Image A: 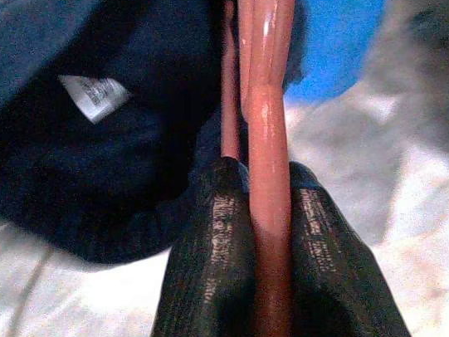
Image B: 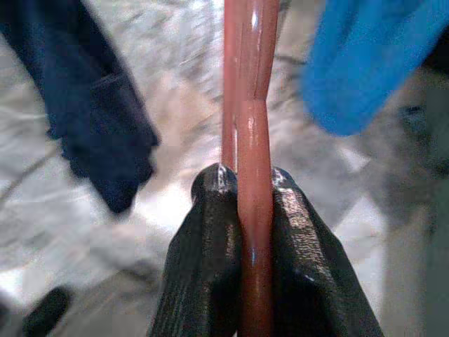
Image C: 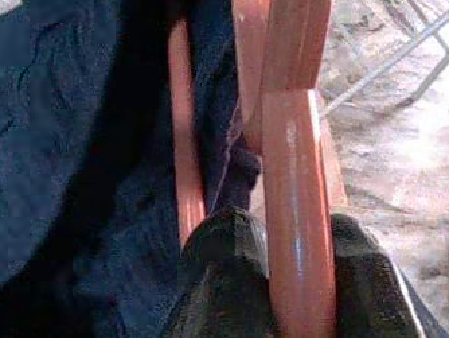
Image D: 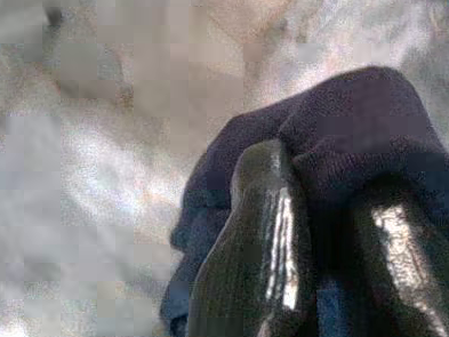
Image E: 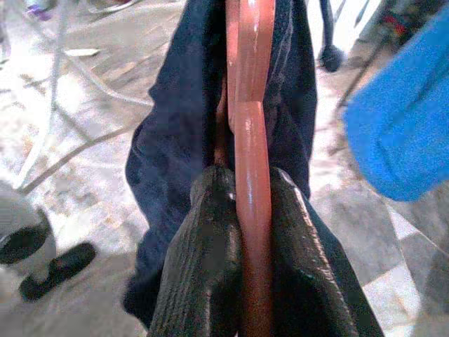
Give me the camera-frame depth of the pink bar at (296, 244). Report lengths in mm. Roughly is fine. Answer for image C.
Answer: Close to 65 mm.
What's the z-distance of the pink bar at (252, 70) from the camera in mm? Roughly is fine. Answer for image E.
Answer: Around 70 mm.
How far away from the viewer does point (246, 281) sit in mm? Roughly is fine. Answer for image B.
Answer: Estimated at 63 mm.
